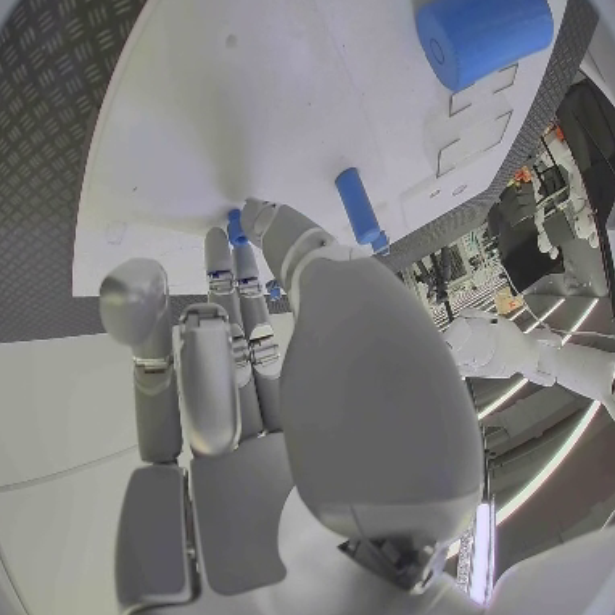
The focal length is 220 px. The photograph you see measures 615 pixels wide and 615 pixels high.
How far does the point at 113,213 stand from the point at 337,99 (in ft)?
0.415

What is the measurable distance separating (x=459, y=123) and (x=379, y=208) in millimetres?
110

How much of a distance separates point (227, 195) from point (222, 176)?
1.5cm

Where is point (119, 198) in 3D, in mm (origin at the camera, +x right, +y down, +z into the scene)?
(-93, -43, 78)

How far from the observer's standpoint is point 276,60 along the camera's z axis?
61 mm

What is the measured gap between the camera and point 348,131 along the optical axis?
0.106 m

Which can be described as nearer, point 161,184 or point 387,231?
point 161,184

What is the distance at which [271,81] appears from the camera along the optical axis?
0.224 ft

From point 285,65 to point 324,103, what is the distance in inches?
1.07

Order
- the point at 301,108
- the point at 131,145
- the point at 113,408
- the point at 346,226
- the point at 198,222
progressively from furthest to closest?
the point at 113,408, the point at 346,226, the point at 198,222, the point at 301,108, the point at 131,145

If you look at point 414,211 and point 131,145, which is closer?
point 131,145

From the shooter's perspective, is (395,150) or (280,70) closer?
(280,70)

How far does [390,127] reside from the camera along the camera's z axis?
0.368 feet

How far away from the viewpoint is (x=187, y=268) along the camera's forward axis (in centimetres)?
17.8

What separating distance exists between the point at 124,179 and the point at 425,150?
198 millimetres

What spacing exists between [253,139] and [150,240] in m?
0.092

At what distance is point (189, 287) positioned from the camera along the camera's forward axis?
21.3cm

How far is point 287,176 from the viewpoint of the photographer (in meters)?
0.122

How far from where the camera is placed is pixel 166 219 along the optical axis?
10.9 centimetres

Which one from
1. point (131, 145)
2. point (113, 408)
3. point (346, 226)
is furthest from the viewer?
point (113, 408)

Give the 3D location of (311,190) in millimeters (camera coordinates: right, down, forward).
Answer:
(3, -66, 144)

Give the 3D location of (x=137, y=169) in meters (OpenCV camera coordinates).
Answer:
(-0.076, -0.049, 0.072)

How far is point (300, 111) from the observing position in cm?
8.6
